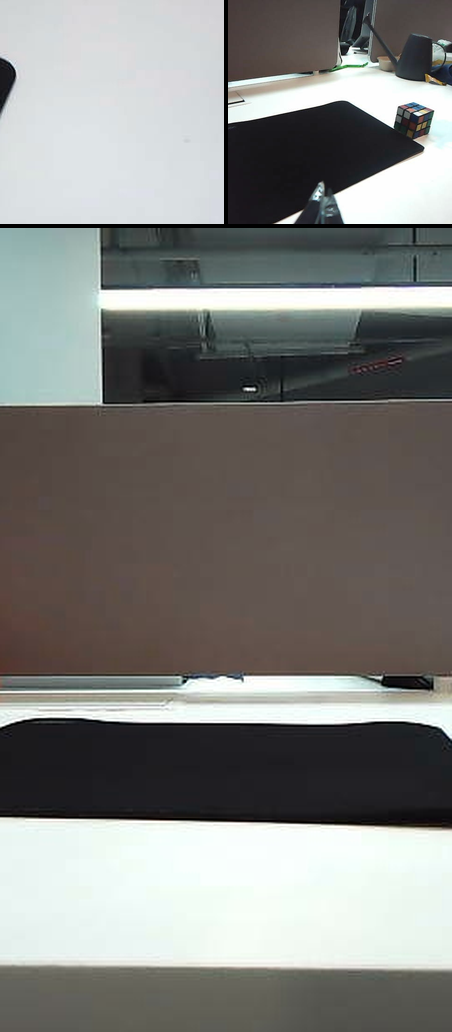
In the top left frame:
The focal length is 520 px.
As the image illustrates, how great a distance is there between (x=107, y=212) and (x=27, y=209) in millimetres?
49

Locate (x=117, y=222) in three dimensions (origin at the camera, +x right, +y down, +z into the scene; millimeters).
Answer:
(3, 67, 319)

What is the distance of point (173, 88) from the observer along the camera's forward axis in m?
0.39

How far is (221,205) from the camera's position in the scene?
337mm

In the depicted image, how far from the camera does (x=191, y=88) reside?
394mm

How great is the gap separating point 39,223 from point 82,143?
0.07 metres

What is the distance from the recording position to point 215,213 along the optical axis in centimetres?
33.3

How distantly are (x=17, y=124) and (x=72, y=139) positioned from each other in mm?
39

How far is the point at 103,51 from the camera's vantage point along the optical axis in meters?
0.40

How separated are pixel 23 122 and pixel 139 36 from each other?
126mm

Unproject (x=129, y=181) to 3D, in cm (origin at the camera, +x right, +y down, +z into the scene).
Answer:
(1.1, 4.5, 33.7)

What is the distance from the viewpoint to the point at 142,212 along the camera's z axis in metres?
0.33

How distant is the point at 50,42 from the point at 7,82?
5.4cm

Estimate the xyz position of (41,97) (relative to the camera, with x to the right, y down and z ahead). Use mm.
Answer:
(-50, -10, 368)

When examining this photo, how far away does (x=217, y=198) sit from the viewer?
1.114 feet

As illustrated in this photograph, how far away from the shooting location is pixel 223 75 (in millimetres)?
406

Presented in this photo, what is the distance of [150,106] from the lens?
0.38m

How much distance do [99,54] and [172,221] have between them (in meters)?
0.14
